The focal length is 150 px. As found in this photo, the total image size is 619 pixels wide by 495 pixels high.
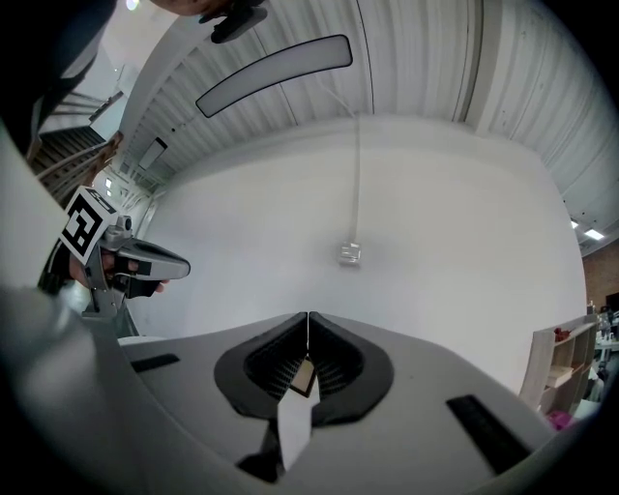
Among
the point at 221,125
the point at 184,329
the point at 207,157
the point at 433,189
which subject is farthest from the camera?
the point at 207,157

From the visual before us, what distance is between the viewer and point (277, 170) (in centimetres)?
99.5

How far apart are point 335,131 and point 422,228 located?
3.155 ft

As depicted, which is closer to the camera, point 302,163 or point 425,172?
point 425,172

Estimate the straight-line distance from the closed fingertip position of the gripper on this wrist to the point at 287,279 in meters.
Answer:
0.565

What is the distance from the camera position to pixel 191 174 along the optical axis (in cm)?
172.7

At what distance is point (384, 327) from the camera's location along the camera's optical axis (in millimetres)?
465

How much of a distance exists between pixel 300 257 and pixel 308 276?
0.096 metres

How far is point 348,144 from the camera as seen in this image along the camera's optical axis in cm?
87.3

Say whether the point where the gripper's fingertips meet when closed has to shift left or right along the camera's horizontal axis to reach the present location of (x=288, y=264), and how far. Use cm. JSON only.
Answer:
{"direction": "left", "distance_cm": 7.7}

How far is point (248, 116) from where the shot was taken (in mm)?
1177

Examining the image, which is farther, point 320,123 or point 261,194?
point 320,123

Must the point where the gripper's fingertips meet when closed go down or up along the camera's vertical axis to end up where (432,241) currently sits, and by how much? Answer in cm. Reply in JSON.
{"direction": "up", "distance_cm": 6.3}

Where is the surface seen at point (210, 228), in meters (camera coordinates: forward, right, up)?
(1.010, -0.735, 0.115)

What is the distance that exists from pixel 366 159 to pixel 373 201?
0.328m

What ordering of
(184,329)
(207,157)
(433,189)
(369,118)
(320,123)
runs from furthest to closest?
(207,157)
(320,123)
(369,118)
(184,329)
(433,189)

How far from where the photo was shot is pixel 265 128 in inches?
51.35

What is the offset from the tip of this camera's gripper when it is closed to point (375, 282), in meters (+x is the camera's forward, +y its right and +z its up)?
(0.428, 0.277, -0.100)

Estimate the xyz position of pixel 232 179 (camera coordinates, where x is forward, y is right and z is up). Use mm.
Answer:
(1171, -657, 573)

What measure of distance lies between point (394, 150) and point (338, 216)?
589 millimetres

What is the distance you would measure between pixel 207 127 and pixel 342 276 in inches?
85.77

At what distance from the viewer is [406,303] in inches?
18.49

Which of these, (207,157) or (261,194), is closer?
(261,194)

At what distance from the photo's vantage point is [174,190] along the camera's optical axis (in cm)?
181.2

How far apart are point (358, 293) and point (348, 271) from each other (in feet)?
0.319

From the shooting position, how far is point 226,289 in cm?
74.9

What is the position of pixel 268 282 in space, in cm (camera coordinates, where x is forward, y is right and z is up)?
(68.2, -18.3, -18.8)
